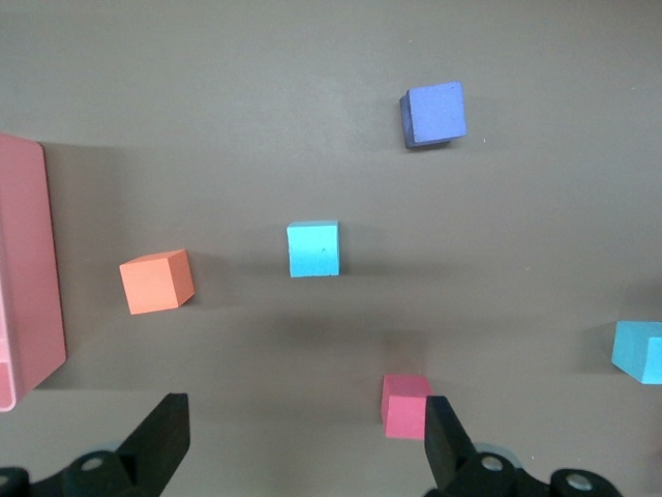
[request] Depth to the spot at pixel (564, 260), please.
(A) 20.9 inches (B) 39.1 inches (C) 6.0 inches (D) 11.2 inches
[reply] (A)
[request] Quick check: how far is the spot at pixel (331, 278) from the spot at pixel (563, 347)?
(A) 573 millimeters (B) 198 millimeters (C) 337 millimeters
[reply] (C)
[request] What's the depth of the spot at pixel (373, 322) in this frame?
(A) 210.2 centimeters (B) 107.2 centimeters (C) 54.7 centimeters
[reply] (C)
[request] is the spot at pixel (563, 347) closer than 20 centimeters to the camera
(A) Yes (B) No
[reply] (B)
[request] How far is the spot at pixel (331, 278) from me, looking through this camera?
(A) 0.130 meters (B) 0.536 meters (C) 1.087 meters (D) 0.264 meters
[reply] (B)
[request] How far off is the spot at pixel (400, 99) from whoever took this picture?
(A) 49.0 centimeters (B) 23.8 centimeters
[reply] (A)
